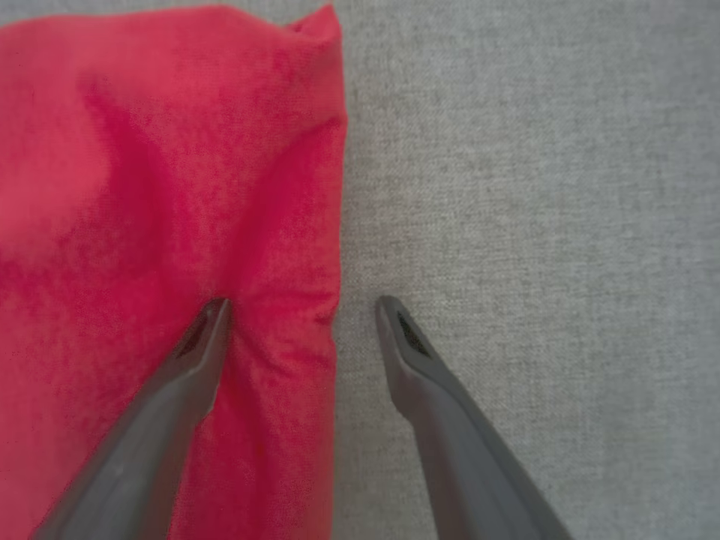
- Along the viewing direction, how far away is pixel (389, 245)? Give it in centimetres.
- Maybe 10.2 centimetres.
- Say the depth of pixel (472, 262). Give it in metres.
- It's 0.103 metres away.
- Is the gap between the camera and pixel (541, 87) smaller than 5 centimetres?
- No.
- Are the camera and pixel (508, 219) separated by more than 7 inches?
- No.
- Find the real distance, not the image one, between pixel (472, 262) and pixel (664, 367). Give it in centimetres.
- Best guess: 6.0 centimetres.
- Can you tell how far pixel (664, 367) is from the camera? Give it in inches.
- Estimated at 4.2 inches.
